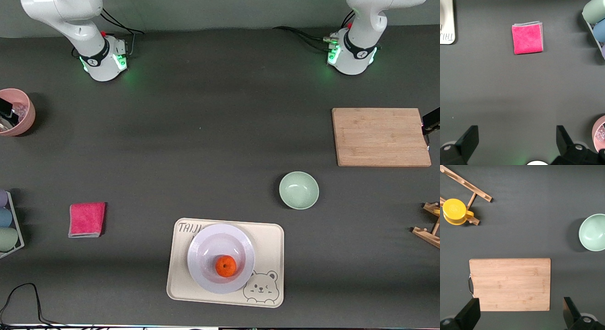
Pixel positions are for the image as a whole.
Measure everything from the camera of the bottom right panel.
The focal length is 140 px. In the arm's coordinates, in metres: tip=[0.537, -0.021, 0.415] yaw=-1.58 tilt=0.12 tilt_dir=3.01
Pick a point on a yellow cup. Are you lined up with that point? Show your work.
Yellow cup: pixel (456, 211)
Where the gripper would land: (530, 246)
Error right in the picture ≈ -0.226 m
Error up in the picture ≈ 0.135 m
Picture right, in the arm's axes = (cos(yaw), sin(yaw)) = (cos(-1.58), sin(-1.58)) = (-0.009, -1.000)
Picture up, in the arm's axes = (-sin(yaw), cos(yaw)) = (1.000, -0.009)
Move = error right × picture right + error up × picture up = -0.226 × (-0.009, -1.000) + 0.135 × (1.000, -0.009) = (0.137, 0.225) m
New position = tip + move = (0.537, -0.021) + (0.137, 0.225) = (0.674, 0.204) m
Distance to move = √(0.137² + 0.225²) = 0.263 m
Lined up (within 0.02 m)? 0.263 ≥ 0.02, so no
